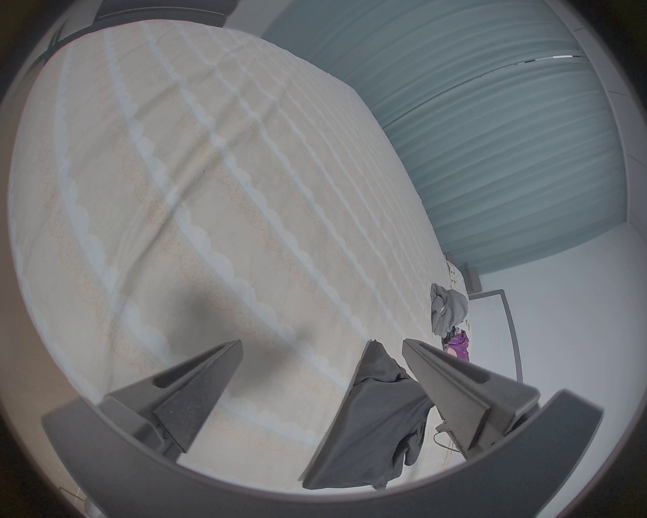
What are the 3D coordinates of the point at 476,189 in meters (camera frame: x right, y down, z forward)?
(1.262, -0.579, 1.082)

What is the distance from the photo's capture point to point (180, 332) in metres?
0.097

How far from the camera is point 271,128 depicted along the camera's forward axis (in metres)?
0.212

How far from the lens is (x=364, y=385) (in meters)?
0.190

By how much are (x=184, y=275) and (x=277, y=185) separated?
0.142 metres

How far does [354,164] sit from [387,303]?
31.8cm

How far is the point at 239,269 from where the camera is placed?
0.143 m

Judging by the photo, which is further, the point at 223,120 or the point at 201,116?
the point at 223,120

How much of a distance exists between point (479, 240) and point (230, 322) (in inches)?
77.68

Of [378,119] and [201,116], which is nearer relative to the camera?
[201,116]

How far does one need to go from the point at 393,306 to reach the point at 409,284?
13.6cm

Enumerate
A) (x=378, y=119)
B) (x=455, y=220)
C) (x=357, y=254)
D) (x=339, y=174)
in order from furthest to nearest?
(x=455, y=220) > (x=378, y=119) > (x=339, y=174) > (x=357, y=254)

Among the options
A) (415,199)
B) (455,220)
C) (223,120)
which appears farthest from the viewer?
(455,220)

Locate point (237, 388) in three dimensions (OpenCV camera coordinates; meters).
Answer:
(-0.068, 0.103, 0.111)

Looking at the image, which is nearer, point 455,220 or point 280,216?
point 280,216

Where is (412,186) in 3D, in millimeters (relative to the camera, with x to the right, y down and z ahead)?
(595, -483, 1025)

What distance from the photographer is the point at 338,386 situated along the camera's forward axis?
18.3cm

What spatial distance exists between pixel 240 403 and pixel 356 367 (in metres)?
0.158

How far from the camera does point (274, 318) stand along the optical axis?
15.5cm

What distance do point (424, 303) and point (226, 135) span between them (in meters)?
0.617

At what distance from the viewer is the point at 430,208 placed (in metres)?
1.382

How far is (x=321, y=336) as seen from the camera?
0.187 meters

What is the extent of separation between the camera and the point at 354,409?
17.2cm
